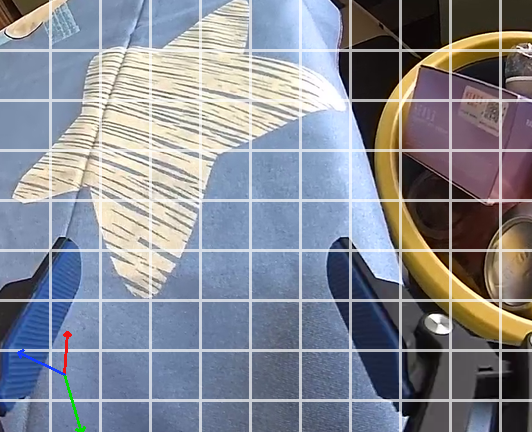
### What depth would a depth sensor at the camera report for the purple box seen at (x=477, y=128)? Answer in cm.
around 17.7 cm

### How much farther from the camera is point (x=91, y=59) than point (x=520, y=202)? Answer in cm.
around 11.2 cm

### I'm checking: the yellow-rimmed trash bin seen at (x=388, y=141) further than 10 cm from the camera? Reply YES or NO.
YES

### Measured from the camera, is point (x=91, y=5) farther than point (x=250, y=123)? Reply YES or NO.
YES

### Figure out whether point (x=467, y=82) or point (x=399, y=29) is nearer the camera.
point (x=467, y=82)

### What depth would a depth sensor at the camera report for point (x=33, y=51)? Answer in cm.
around 34.6 cm

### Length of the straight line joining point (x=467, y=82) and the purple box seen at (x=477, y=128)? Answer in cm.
around 2.6 cm

